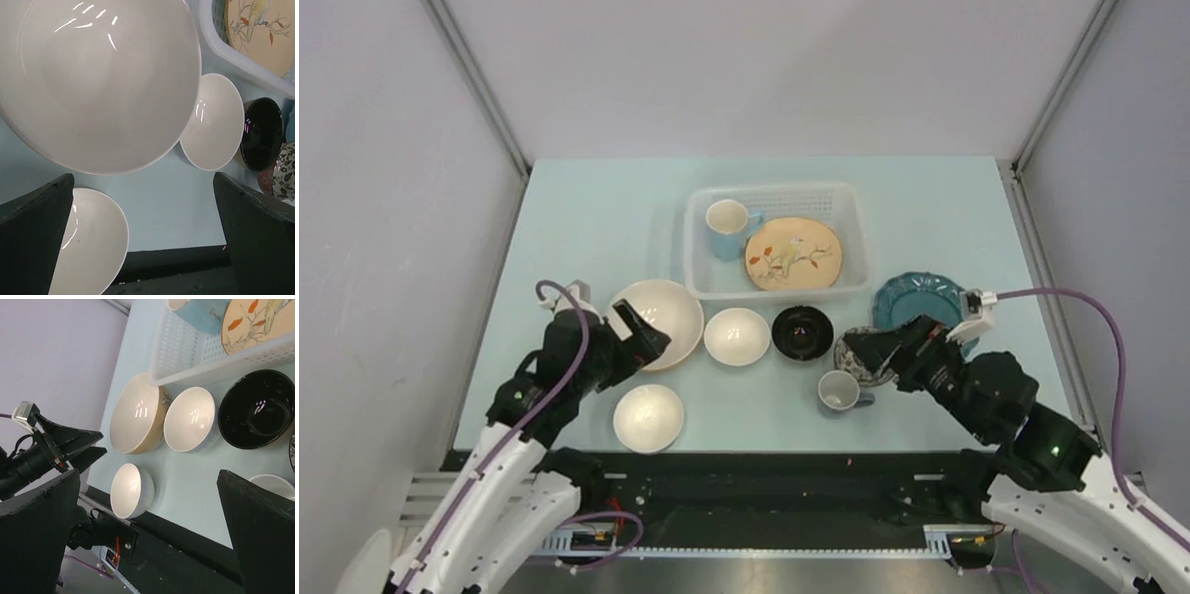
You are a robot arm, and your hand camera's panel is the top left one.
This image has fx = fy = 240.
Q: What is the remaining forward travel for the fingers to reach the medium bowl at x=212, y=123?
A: The gripper's remaining advance to be level with the medium bowl at x=212, y=123 is 16.6 cm.
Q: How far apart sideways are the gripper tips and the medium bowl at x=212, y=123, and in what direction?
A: With respect to the gripper tips, the lateral displacement of the medium bowl at x=212, y=123 is 9.8 cm to the right.
